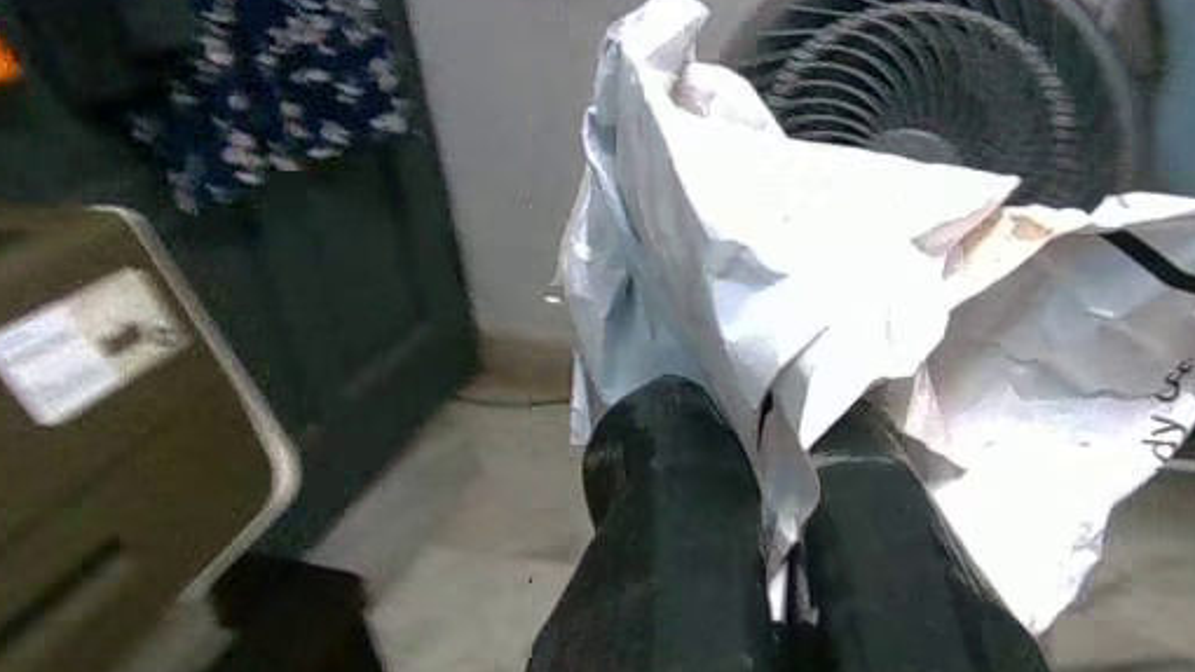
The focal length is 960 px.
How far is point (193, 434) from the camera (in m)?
0.55
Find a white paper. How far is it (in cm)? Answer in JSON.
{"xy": [762, 265], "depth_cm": 7.3}
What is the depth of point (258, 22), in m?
1.13
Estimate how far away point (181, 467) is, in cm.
53.6
